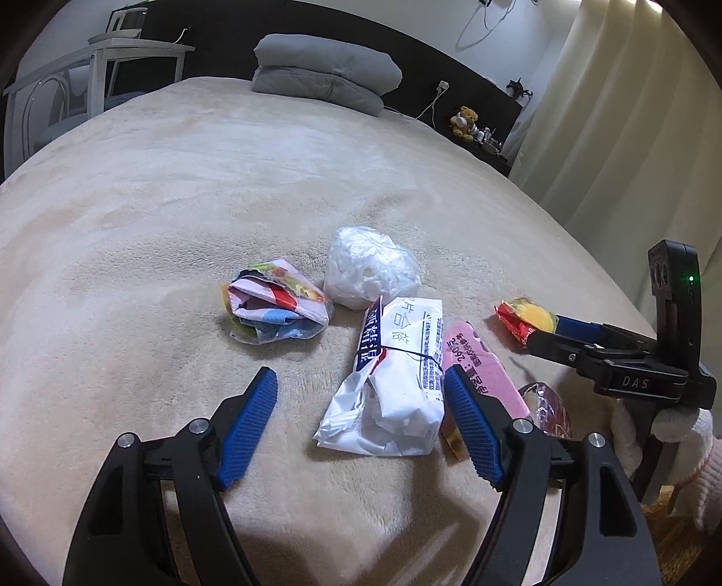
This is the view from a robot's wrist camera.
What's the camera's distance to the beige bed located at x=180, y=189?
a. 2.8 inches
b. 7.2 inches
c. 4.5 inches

b

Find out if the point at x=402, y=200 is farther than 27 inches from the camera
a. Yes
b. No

b

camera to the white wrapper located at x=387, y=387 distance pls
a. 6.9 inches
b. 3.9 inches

b

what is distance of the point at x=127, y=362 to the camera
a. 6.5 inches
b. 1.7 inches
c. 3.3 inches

c

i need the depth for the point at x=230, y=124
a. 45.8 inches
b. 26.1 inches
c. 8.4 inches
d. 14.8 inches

d

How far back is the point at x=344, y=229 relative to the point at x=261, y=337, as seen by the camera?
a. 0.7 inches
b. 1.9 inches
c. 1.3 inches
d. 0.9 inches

c

